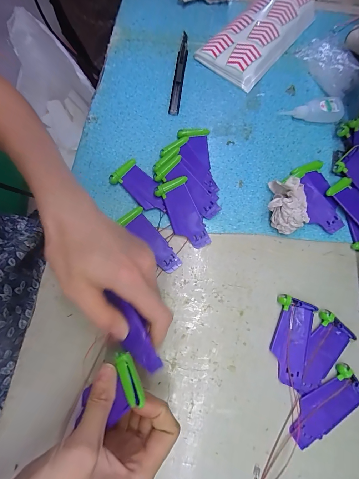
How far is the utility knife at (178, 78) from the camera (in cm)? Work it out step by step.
Opposite edges: (185, 32), (173, 115)
Physical size parallel to the image plane ~ 13.0 cm
Size in pixels = sqrt((185 - 173)**2 + (115 - 32)**2) = 84 px
Focal length ~ 250 px
Depth = focal length * physical size / size in pixels = 250 * 13.0 / 84 = 38.7 cm
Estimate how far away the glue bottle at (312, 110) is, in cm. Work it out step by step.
Opposite edges: (280, 114), (343, 106)
Physical size parallel to the image plane ~ 9.4 cm
Size in pixels = sqrt((343 - 280)**2 + (114 - 106)**2) = 64 px
Depth = focal length * physical size / size in pixels = 250 * 9.4 / 64 = 36.7 cm
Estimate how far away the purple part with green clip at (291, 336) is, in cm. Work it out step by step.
Opposite edges: (298, 299), (280, 381)
Physical size parallel to the image plane ~ 9.3 cm
Size in pixels = sqrt((298 - 280)**2 + (381 - 299)**2) = 84 px
Depth = focal length * physical size / size in pixels = 250 * 9.3 / 84 = 27.7 cm
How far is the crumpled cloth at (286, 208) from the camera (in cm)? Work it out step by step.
Opposite edges: (289, 176), (289, 234)
Physical size parallel to the image plane ~ 7.1 cm
Size in pixels = 234 - 176 = 58 px
Depth = focal length * physical size / size in pixels = 250 * 7.1 / 58 = 30.6 cm
